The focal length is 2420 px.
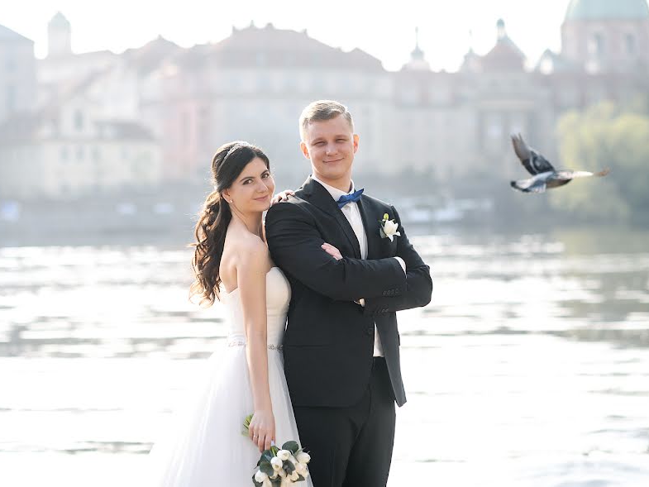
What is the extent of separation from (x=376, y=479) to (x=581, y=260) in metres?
48.6

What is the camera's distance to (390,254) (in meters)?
8.16

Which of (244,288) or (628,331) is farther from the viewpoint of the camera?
(628,331)

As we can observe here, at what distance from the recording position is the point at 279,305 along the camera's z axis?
790 centimetres

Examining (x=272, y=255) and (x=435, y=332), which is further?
(x=435, y=332)

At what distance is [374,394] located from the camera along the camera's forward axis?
7928mm

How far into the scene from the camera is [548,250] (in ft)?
215

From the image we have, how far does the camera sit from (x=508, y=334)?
89.9 ft

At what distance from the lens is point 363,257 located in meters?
8.09

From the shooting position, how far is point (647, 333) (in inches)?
1060

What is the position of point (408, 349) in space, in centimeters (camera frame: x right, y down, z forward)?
(86, 109, 2486)

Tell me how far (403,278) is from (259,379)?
0.59 meters

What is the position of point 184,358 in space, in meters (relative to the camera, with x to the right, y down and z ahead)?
(-1.36, 1.12, 23.56)

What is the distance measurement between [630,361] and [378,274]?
14.7 metres

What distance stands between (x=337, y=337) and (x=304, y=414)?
0.29 metres

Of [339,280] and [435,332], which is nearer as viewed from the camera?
[339,280]

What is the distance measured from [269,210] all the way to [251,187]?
137 millimetres

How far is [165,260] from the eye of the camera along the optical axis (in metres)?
64.1

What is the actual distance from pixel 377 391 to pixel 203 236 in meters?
0.86

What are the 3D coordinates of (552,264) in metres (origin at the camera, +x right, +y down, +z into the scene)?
(5.10, 0.46, 54.02)

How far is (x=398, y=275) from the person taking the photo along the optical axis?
7.89m
